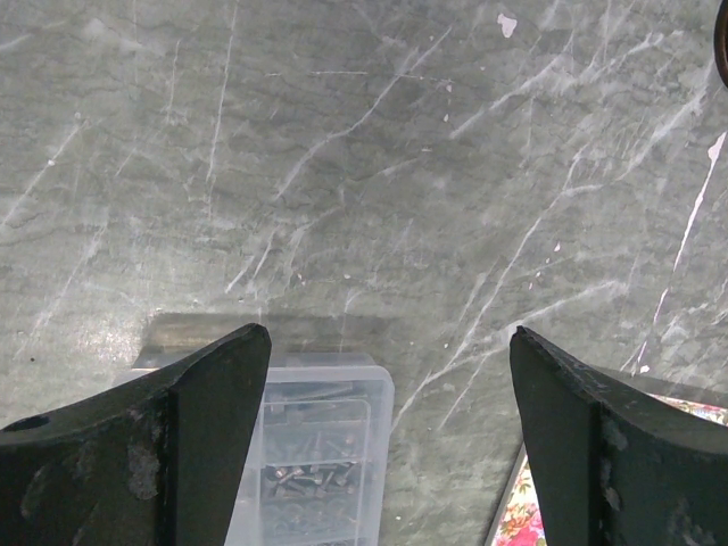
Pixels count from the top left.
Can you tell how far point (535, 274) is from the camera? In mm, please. The estimated depth of point (535, 274) from the camera is 309 mm.
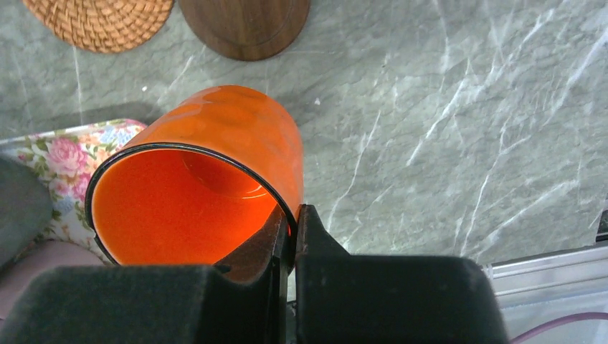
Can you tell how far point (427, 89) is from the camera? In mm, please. The estimated depth of point (427, 89) from the camera is 248 mm.
